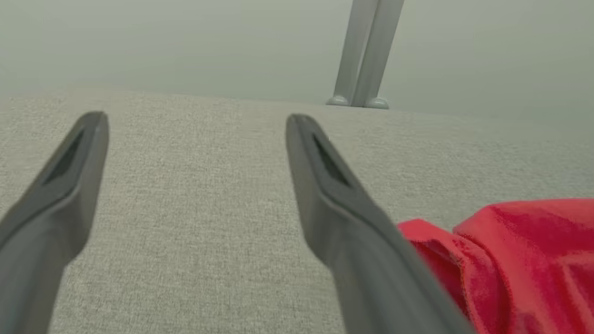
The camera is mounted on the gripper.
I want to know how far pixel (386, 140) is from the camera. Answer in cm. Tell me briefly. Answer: Around 42.8 cm.
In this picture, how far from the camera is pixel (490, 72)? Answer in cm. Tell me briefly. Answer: About 81.2 cm from the camera.
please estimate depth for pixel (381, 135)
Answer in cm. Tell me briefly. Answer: I'd estimate 43.7 cm.
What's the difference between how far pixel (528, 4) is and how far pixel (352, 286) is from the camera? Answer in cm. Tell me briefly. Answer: Looks like 67.1 cm.
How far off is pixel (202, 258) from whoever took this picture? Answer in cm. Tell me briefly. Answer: About 27.2 cm from the camera.
